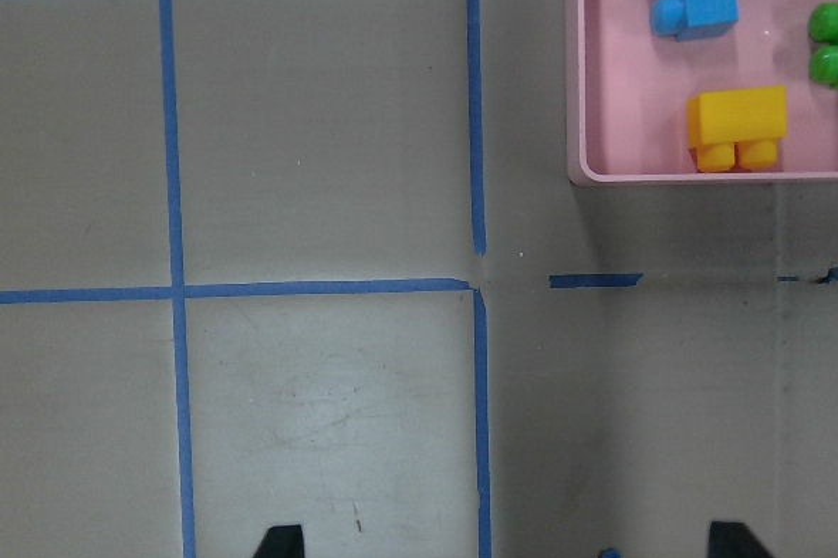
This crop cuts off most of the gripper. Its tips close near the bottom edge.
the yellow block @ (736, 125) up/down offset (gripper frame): up 14 cm
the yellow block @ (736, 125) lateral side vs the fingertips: right
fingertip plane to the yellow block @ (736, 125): 34 cm
